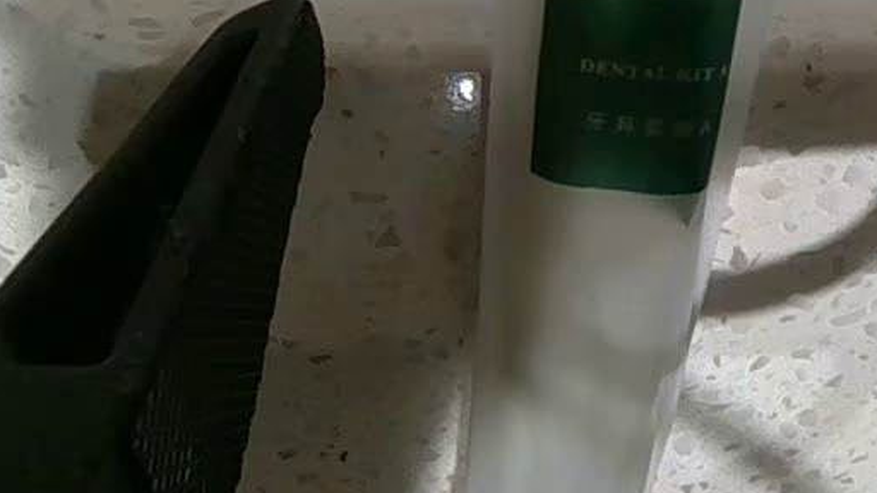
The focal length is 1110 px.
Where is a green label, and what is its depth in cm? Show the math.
Pixel: (639, 45)
Edge pixels: (538, 75), (722, 95)
Size in pixels = √((722 − 538)² + (95 − 75)²) = 185 px
Real size ≈ 2.3 cm
Depth = focal length × real size / size in pixels = 1110 × 2.3 / 185 = 13.8 cm
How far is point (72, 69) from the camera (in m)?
0.141
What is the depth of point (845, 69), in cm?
15.5
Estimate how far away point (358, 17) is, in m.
0.148
